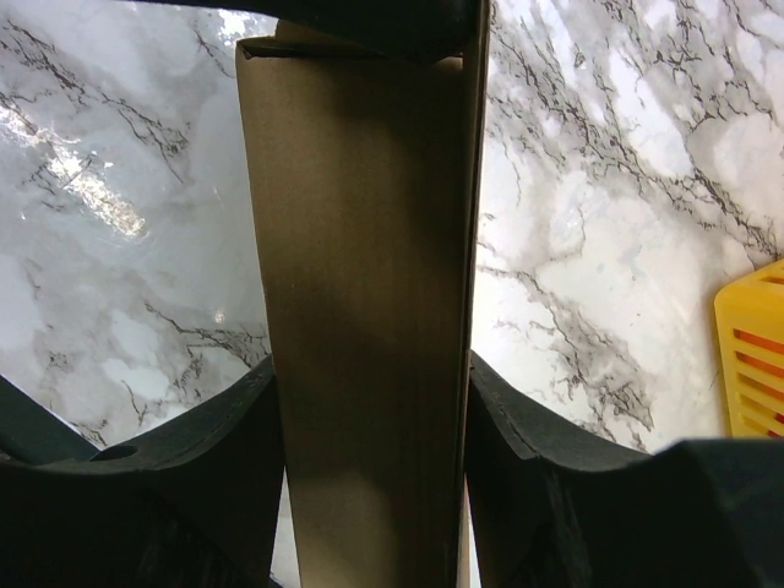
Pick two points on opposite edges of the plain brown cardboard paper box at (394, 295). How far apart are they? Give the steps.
Actual span ≈ 4.8 cm
Edge pixels: (266, 295), (471, 295)
Span in pixels = 471 - 266 = 205 px
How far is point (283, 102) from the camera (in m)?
0.099
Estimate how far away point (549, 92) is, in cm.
21.7
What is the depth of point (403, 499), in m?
0.130
